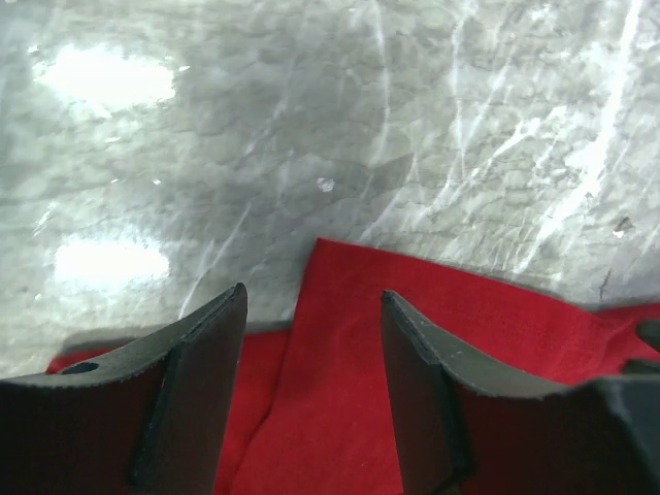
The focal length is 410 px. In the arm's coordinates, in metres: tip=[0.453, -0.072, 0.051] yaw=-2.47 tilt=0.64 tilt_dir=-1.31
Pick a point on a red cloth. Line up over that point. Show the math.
Red cloth: at (324, 440)
Going straight down, the gripper lands at: (292, 264)
Offset right in the image ≈ 0.014 m
Offset up in the image ≈ -0.098 m
Image right, in the arm's axes = (cos(yaw), sin(yaw)) = (cos(-2.47), sin(-2.47)) = (-0.783, -0.622)
Image up, in the arm's axes = (-sin(yaw), cos(yaw)) = (0.622, -0.783)
Move = offset right × image right + offset up × image up = 0.014 × (-0.783, -0.622) + (-0.098) × (0.622, -0.783) = (-0.072, 0.068) m
New position = tip + move = (0.453, -0.072) + (-0.072, 0.068) = (0.381, -0.004) m
Distance to move = √((-0.072)² + 0.068²) = 0.099 m
Lined up to begin with (within 0.02 m)? 0.099 ≥ 0.02, so no
